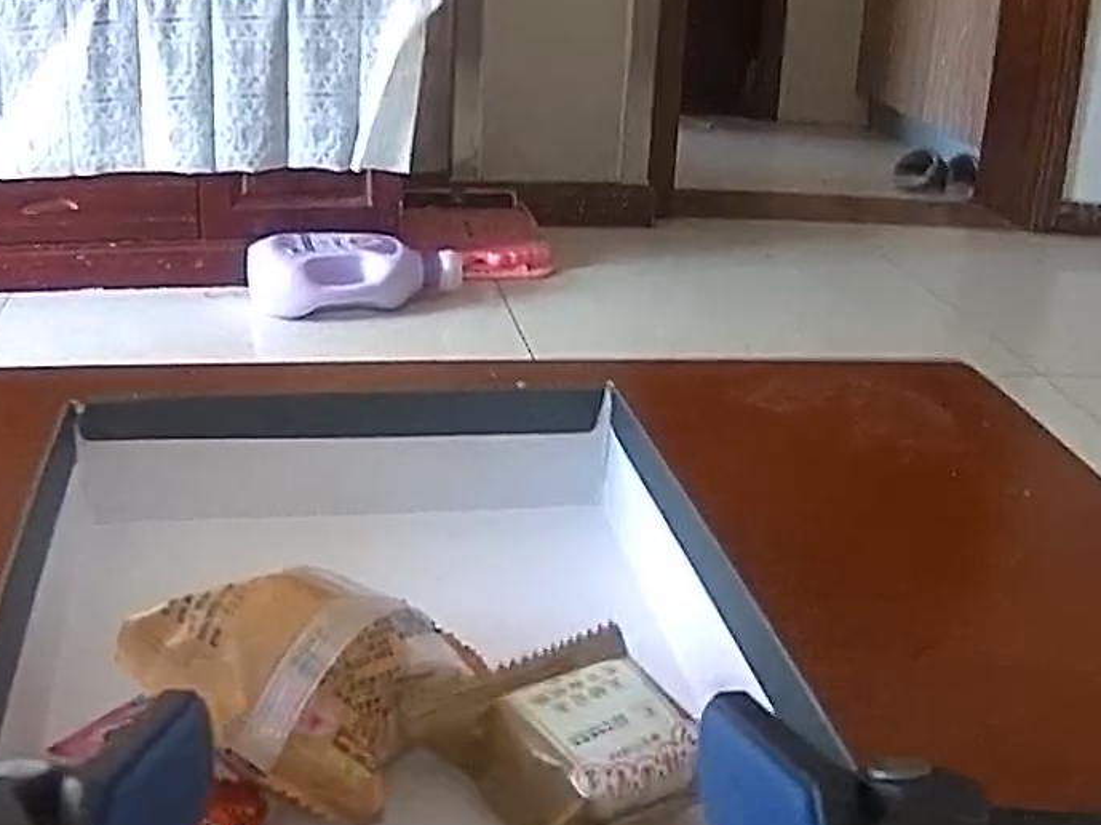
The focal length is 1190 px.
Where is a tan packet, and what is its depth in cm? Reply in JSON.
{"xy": [307, 672], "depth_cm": 23.8}
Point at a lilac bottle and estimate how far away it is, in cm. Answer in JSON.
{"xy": [298, 275], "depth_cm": 178.5}
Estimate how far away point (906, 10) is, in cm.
323.7
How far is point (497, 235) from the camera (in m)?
2.077
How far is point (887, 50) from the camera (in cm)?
339.6
